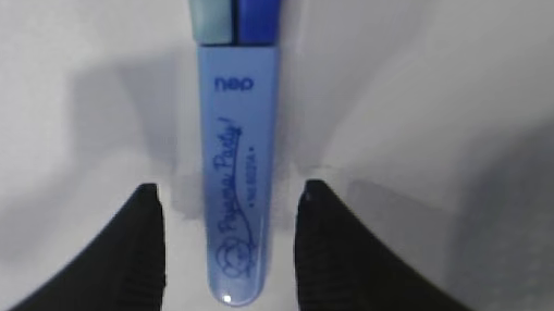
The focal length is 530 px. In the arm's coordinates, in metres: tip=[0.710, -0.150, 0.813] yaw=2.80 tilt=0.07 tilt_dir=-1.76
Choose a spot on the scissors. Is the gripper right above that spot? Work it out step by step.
Scissors: at (236, 62)
Spot straight below the gripper: (227, 183)
Offset right in the image ~ 0.001 m
Offset up in the image ~ 0.029 m
Image right, in the arm's axes = (cos(yaw), sin(yaw)) = (cos(2.80), sin(2.80)) = (-0.942, 0.335)
Image up, in the arm's axes = (-sin(yaw), cos(yaw)) = (-0.335, -0.942)
Move = offset right * image right + offset up * image up = 0.001 * (-0.942, 0.335) + 0.029 * (-0.335, -0.942) = (-0.011, -0.027) m
Goal = tip + move = (0.710, -0.150) + (-0.011, -0.027) = (0.699, -0.177) m
Length of the move = sqrt((-0.011)**2 + (-0.027)**2) = 0.029 m
Lined up (within 0.02 m)? 0.029 >= 0.02, so no
